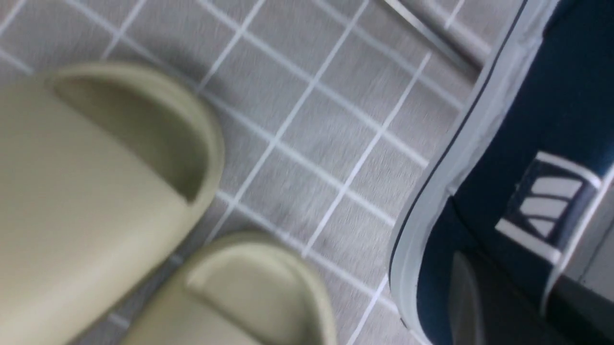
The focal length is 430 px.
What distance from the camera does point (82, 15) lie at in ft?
0.78

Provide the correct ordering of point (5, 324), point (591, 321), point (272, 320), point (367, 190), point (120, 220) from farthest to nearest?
1. point (367, 190)
2. point (272, 320)
3. point (120, 220)
4. point (5, 324)
5. point (591, 321)

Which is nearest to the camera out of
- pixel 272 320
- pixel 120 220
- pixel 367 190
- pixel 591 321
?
pixel 591 321

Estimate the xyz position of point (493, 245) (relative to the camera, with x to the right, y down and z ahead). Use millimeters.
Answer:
(40, 15, 94)

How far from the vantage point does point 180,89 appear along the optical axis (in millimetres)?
233

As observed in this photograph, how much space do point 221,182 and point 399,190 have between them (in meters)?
0.11

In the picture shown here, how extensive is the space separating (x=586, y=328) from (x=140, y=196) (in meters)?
0.16

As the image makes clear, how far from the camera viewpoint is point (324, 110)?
260 millimetres

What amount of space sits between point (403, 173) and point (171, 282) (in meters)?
0.14

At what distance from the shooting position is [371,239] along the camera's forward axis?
0.26 meters

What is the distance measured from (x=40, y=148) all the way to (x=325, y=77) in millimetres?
154

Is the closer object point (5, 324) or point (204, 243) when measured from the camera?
point (5, 324)

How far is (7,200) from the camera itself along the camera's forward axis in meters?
0.16

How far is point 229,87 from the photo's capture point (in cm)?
25.0

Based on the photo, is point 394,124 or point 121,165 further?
point 394,124

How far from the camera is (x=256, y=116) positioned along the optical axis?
0.25 metres

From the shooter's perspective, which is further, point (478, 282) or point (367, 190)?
point (367, 190)

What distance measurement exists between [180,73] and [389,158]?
5.19 inches

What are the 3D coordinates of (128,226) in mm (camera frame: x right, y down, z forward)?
(-73, 21, 179)

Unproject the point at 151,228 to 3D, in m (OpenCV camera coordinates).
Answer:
(-0.067, 0.023, 0.187)

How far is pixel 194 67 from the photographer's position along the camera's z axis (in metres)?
0.25

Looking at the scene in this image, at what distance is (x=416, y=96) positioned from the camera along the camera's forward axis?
271 millimetres

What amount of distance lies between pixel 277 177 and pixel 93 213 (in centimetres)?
10.6
